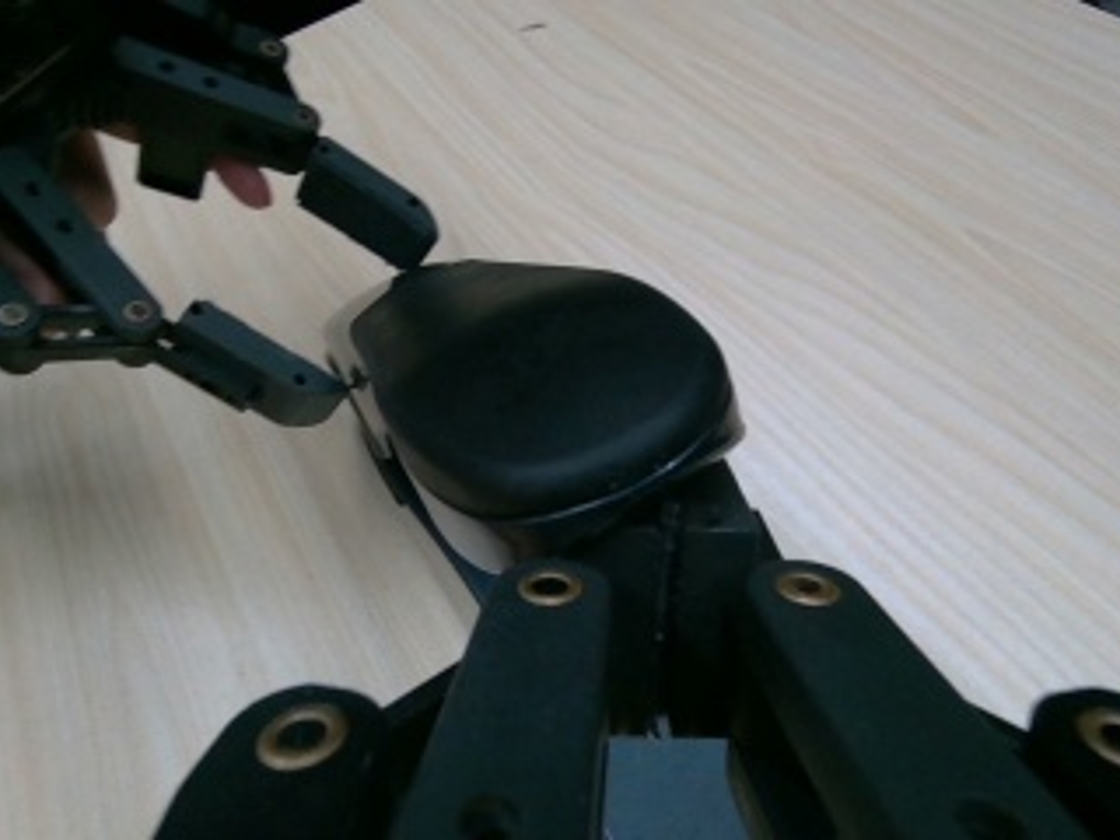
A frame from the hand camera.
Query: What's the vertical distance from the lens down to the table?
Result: 244 mm.
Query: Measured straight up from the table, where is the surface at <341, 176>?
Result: 113 mm.
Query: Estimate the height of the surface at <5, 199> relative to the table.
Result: 150 mm.
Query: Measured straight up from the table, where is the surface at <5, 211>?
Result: 147 mm.
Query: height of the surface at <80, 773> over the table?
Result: 0 mm.
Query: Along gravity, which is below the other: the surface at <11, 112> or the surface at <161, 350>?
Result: The surface at <161, 350>.
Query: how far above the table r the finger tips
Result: 146 mm.
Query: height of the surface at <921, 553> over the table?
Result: 0 mm.
